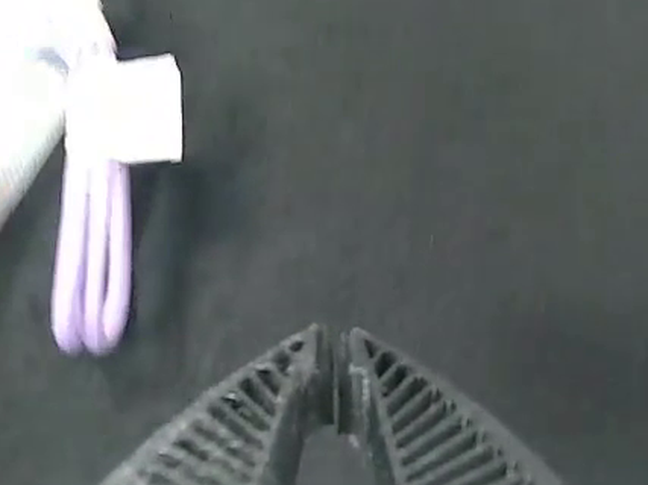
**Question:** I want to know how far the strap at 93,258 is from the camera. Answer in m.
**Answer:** 0.208

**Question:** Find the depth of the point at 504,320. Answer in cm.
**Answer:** 20.5

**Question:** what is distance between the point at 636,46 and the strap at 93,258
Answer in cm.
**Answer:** 18.9

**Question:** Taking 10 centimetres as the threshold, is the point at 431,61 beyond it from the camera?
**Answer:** yes

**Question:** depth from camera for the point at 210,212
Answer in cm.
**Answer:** 22.2

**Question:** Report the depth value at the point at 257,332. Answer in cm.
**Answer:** 20.9

